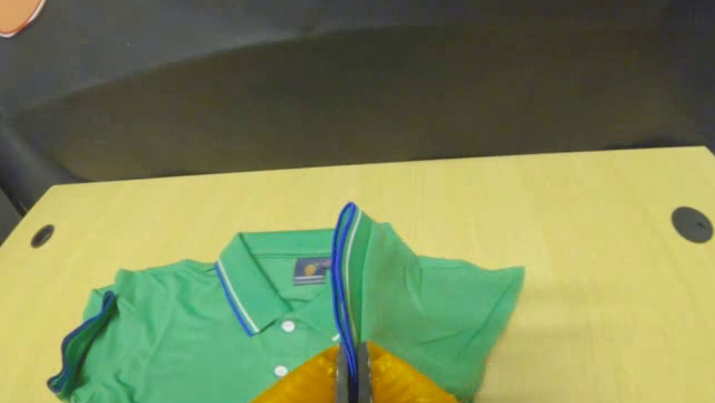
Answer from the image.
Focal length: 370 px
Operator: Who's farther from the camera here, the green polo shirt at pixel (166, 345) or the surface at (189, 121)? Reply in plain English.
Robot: The surface at (189, 121) lies farther out.
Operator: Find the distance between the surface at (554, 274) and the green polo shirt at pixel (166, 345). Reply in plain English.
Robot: Somewhere around 13.3 inches.
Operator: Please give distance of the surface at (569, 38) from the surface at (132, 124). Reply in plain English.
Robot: It's about 20.2 inches.
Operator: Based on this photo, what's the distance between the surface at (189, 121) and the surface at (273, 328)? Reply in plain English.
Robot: Straight line: 11.3 inches.
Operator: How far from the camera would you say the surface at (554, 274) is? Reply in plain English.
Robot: 10.3 inches.
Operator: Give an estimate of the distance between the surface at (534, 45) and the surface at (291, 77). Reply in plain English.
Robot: Estimated: 9.4 inches.
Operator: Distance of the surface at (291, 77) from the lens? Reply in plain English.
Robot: 13.0 inches.
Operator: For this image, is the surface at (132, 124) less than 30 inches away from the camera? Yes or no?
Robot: yes
